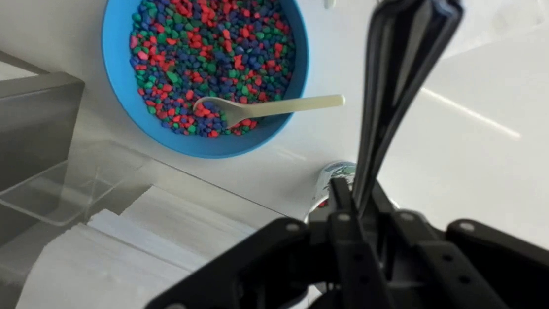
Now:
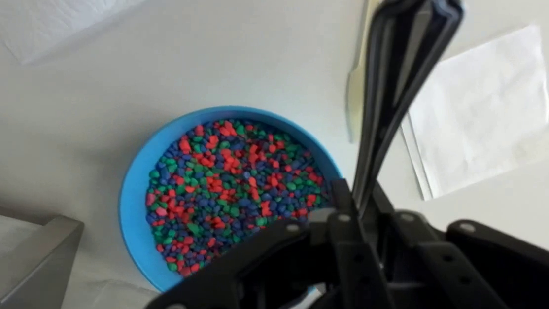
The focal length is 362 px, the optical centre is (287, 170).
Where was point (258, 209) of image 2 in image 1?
[232, 62]
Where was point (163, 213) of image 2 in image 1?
[144, 57]
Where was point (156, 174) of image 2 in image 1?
[138, 17]
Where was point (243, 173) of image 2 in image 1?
[218, 25]
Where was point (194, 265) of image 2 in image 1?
[171, 110]
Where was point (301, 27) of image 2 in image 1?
out of view
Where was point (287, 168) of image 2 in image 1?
[256, 15]
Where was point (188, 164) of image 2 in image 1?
[168, 11]
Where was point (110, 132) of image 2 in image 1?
out of view
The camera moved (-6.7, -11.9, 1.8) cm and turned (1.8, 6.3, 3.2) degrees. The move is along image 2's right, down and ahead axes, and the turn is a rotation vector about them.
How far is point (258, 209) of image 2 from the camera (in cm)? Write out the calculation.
In image 1: (232, 62)
Lens distortion: small
With the camera's turn undone = (232, 62) rotated by (-1.8, -6.3, -3.2) degrees = (185, 76)
Shift in y = 76 - 209 = -133 px
Pixels from centre = 76 - 170 = -94 px
Depth = (focal length * move down - pixels from centre * move ahead) / shift = (362 * (-11.9) - (-94) * 1.8) / (-133) = (-4307.8 - (-169.2)) / (-133) = -4138.6 / (-133) = 31.1 cm
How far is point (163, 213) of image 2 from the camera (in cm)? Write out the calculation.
In image 1: (144, 57)
Lens distortion: small
With the camera's turn undone = (144, 57) rotated by (-1.8, -6.3, -3.2) degrees = (91, 73)
Shift in y = 73 - 213 = -140 px
Pixels from centre = 73 - 170 = -97 px
Depth = (focal length * move down - pixels from centre * move ahead) / shift = (362 * (-11.9) - (-97) * 1.8) / (-140) = (-4307.8 - (-174.6)) / (-140) = -4133.2 / (-140) = 29.5 cm
